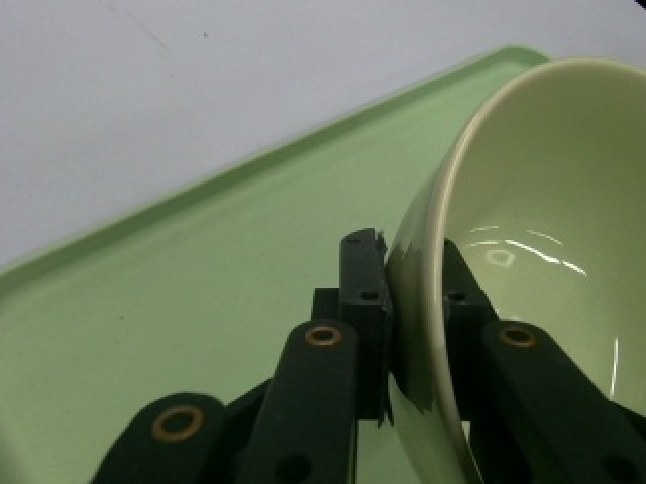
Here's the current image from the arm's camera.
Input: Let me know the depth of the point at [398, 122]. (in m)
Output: 0.255 m.
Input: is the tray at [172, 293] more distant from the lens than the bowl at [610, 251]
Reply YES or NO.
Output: YES.
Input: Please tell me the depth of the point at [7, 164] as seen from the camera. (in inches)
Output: 7.7 in.
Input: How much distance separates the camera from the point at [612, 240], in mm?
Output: 123 mm.
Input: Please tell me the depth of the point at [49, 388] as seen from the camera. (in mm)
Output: 158 mm.
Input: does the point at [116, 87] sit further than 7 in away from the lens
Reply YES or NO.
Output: YES.
